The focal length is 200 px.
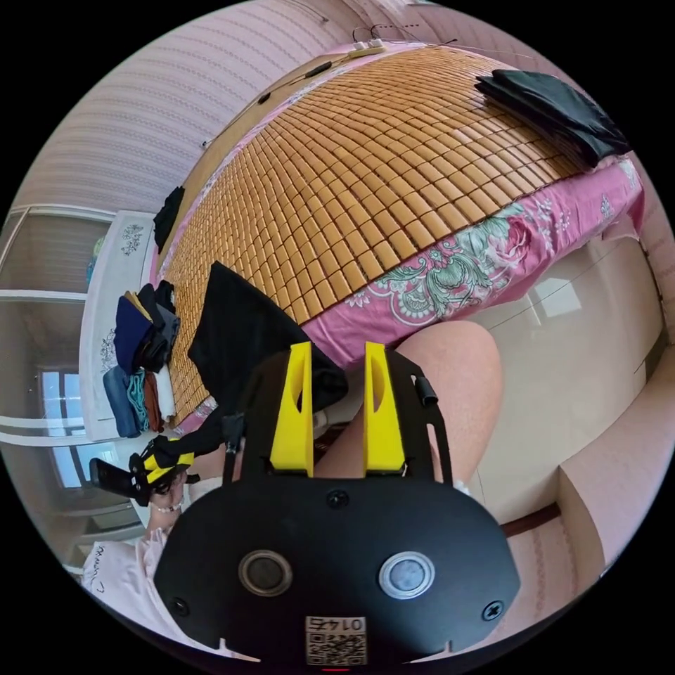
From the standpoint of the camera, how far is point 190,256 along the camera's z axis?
0.568 metres

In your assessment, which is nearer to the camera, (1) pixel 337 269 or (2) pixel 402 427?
(2) pixel 402 427

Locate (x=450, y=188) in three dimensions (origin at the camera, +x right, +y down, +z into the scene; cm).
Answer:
(14.1, -19.6, 17.6)

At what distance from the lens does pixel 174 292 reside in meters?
0.647

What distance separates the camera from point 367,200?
23.2 cm

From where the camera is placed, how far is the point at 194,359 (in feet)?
1.545

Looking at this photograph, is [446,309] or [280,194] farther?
[280,194]

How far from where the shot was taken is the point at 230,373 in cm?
38.0

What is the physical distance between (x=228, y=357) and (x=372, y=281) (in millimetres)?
331

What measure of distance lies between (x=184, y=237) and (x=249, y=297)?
751 mm

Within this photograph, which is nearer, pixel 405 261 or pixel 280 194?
pixel 405 261

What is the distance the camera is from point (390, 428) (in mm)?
68

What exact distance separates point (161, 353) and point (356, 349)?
0.782 meters

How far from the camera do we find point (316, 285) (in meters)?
0.271

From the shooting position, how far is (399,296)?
8.76 inches

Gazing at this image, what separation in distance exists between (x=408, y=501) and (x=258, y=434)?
0.184ft

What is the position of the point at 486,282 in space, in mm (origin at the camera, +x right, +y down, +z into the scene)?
(177, -74, 187)

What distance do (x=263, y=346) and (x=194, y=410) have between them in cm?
43.4

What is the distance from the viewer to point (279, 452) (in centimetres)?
6.1

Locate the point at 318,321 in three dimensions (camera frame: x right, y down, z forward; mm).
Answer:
(-28, -32, 273)

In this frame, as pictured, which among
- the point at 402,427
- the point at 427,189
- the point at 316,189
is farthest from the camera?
the point at 316,189

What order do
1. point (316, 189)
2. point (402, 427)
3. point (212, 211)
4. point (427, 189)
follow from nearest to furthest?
1. point (402, 427)
2. point (427, 189)
3. point (316, 189)
4. point (212, 211)

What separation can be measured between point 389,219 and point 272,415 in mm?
254
